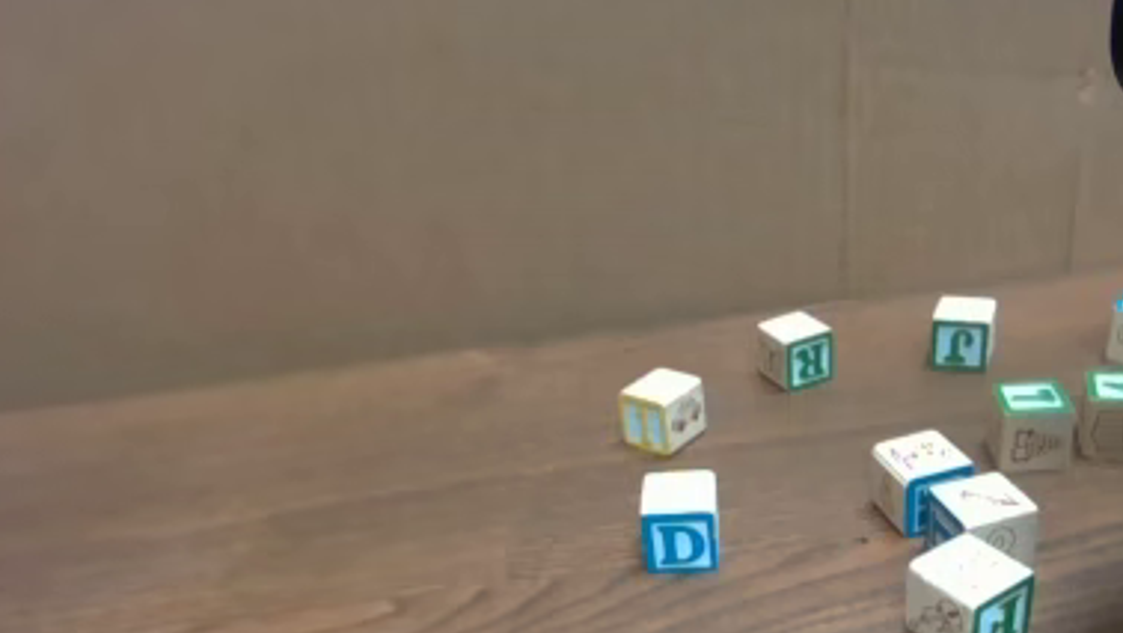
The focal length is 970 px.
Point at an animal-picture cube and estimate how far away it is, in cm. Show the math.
Position in the image: (797, 337)
Endpoints: (794, 313), (800, 387)
Span in the image = √((800 − 794)² + (387 − 313)²) = 74 px
Real span ≈ 4.0 cm
Distance from the camera = focal length × real span ÷ span in the image = 970 × 4.0 ÷ 74 = 52.4 cm
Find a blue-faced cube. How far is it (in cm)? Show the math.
Position in the image: (678, 494)
Endpoints: (680, 474), (680, 572)
Span in the image = 572 − 474 = 98 px
Real span ≈ 4.0 cm
Distance from the camera = focal length × real span ÷ span in the image = 970 × 4.0 ÷ 98 = 39.6 cm
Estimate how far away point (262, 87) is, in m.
0.558
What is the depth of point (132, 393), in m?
0.645
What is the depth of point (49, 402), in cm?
65.5
